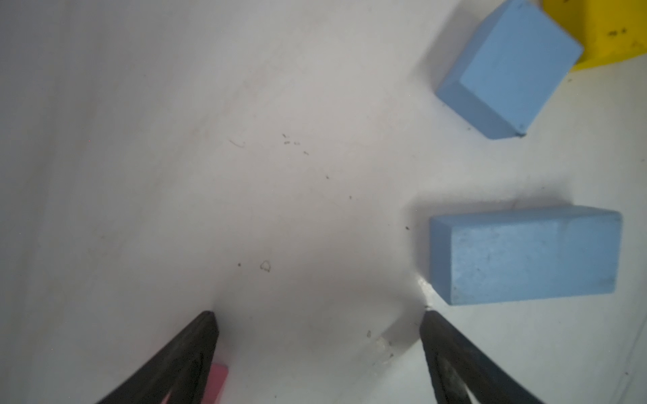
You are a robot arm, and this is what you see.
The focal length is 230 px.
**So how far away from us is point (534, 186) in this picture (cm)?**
8.9cm

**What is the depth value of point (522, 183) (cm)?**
8.9cm

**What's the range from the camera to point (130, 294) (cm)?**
9.5cm

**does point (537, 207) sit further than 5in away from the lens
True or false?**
false

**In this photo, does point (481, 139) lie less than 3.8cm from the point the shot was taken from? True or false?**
false

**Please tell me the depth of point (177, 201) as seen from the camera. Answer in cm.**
9.1cm

